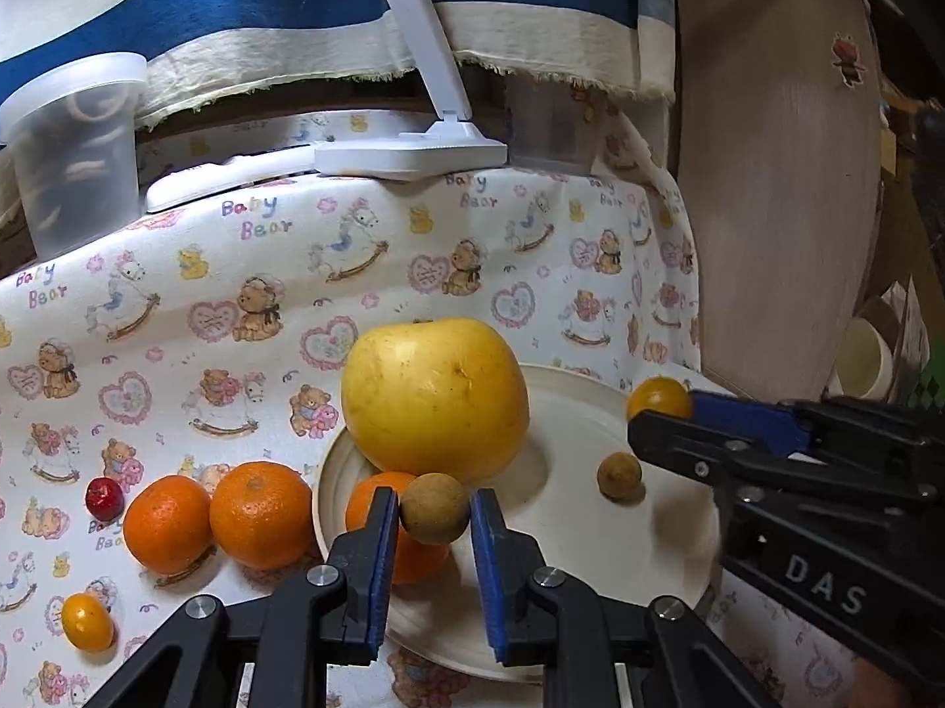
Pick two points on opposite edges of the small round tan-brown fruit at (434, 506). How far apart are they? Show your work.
Real span ≈ 2.2 cm
Opposite edges: (434, 473), (434, 544)
Apparent span = 544 - 473 = 71 px
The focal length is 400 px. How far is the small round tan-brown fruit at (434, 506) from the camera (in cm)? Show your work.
Depth = focal length * real span / apparent span = 400 * 2.2 / 71 = 12.4 cm
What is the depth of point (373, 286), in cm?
23.4
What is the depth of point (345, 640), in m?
0.064
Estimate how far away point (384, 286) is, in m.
0.236
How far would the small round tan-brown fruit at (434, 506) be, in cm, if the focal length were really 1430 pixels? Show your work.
Depth = focal length * real span / apparent span = 1430 * 2.2 / 71 = 44.3 cm
